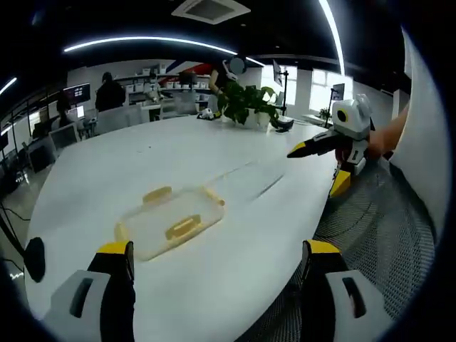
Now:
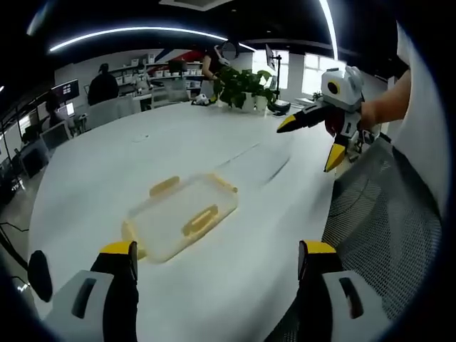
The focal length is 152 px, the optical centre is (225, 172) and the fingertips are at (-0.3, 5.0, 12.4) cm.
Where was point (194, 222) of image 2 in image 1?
[176, 228]
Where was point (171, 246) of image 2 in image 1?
[155, 248]
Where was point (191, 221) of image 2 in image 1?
[173, 227]
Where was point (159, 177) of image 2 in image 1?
[153, 186]
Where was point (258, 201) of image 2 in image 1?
[243, 215]
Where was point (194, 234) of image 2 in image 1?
[177, 239]
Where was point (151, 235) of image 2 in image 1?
[140, 236]
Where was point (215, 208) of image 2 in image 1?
[198, 217]
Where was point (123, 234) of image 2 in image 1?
[116, 234]
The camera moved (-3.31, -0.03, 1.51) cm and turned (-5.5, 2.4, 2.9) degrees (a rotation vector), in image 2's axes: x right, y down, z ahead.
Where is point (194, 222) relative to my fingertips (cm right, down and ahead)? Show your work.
Same point in image 1: (176, 228)
Lens distortion: too large to triangulate
Depth ≈ 18.2 cm
Right of the camera ≈ -3.8 cm
Down from the camera ≈ 6.4 cm
From the fingertips = (right, down, depth) - fingertips = (-3.8, 6.4, 18.2) - (-0.3, 5.0, 12.4) = (-3.5, 1.4, 5.8) cm
Between the fingers? no
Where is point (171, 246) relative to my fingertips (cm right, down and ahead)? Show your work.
Same point in image 1: (155, 248)
Lens distortion: too large to triangulate
Depth ≈ 17.6 cm
Right of the camera ≈ -7.2 cm
Down from the camera ≈ 10.0 cm
From the fingertips = (right, down, depth) - fingertips = (-7.2, 10.0, 17.6) - (-0.3, 5.0, 12.4) = (-6.9, 5.0, 5.2) cm
Between the fingers? no
